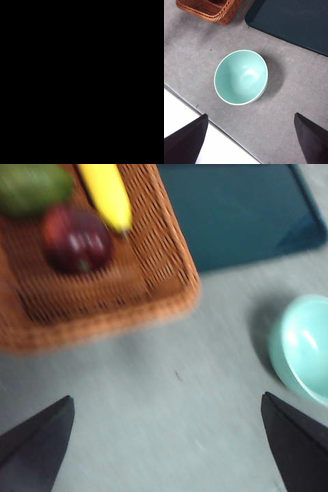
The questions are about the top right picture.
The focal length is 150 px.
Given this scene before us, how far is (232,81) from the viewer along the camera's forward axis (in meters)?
0.37

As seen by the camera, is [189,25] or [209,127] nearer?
[209,127]

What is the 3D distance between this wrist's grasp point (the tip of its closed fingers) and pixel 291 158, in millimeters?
218

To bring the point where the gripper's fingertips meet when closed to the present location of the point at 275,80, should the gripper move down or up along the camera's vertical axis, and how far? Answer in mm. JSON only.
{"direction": "up", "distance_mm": 32}

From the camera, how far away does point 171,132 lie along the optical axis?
15.75 inches

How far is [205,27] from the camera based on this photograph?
468 millimetres

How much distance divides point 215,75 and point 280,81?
146 millimetres

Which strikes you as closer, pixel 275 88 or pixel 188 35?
pixel 275 88

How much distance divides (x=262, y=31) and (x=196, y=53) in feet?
0.66

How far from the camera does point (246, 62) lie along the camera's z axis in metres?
0.36

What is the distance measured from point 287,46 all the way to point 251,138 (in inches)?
8.72

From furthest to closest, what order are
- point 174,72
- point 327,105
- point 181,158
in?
point 174,72 > point 327,105 > point 181,158

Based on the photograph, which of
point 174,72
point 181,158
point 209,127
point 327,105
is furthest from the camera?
point 174,72

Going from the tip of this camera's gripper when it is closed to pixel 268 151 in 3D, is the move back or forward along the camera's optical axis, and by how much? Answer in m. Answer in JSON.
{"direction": "forward", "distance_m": 0.185}

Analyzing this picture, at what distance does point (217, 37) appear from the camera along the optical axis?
44.1cm

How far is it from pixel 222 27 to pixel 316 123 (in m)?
0.34

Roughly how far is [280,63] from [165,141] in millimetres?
306

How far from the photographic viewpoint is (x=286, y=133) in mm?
305

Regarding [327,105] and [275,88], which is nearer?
[327,105]

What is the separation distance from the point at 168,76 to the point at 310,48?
1.300ft

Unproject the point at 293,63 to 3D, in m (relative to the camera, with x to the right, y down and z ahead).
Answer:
(0.107, -0.042, 0.341)

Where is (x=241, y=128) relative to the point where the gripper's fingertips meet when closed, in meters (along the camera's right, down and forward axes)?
(-0.014, 0.074, 0.218)

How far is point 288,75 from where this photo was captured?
1.109 ft

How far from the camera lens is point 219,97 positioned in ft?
1.27

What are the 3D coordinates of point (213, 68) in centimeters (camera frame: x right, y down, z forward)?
(-8.7, -3.5, 41.6)

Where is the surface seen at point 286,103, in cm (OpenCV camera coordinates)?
(8.6, 4.5, 32.2)

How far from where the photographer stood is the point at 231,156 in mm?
331
